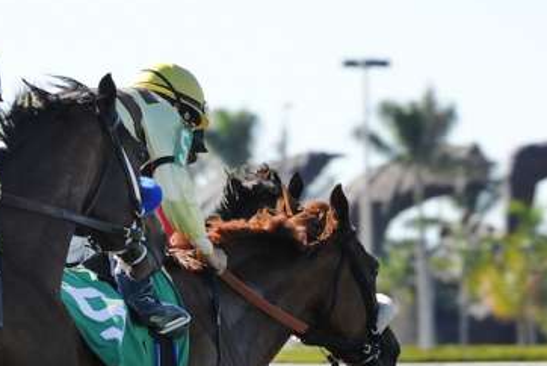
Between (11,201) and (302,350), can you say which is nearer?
(11,201)

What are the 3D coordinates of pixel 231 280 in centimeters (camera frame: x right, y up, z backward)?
(-13, -29, -1273)

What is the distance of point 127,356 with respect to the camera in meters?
10.8

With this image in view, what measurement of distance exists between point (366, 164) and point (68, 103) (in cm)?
6691

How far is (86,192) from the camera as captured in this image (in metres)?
10.9

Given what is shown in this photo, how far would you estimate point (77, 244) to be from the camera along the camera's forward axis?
1256cm

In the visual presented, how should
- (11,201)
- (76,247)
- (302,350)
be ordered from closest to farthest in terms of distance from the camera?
(11,201)
(76,247)
(302,350)

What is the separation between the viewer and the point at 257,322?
12.8 m

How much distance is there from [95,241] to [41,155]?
0.44m

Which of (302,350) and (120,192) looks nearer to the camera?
(120,192)

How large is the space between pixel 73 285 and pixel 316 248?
2.64m

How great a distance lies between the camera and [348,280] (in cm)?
1371

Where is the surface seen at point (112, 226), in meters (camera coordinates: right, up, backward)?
(-0.42, -0.11, -11.03)

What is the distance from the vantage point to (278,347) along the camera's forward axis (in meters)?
12.9

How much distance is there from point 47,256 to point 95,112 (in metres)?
0.80

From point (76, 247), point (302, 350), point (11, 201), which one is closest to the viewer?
point (11, 201)

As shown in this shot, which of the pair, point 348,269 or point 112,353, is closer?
point 112,353

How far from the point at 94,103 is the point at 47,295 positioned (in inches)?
39.9

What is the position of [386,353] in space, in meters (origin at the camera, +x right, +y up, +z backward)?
(0.37, -0.57, -14.00)

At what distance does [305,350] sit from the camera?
61.9 meters

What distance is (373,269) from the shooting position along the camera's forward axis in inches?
546

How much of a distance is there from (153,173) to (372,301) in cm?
156

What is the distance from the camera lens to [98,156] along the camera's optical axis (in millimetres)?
11046
